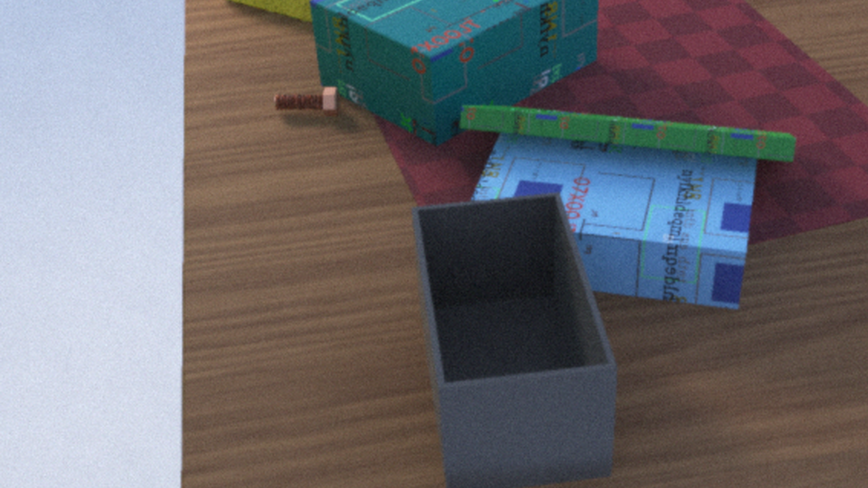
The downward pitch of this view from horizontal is 37 degrees.
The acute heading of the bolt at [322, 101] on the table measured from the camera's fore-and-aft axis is 82 degrees.
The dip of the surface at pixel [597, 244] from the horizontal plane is 90 degrees.
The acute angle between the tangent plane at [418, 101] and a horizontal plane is 90 degrees.
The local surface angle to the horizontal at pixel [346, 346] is 0 degrees.
